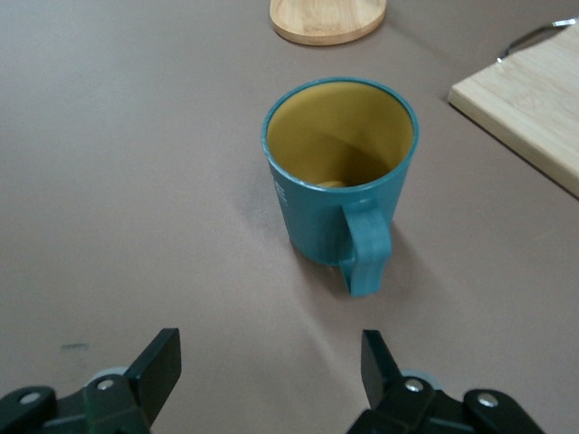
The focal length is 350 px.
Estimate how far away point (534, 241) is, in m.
0.242
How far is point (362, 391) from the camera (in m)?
0.205
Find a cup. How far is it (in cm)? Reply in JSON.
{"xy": [340, 135], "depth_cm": 24.3}
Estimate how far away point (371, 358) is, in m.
0.133
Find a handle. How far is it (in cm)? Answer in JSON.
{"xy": [371, 248], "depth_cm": 16.8}
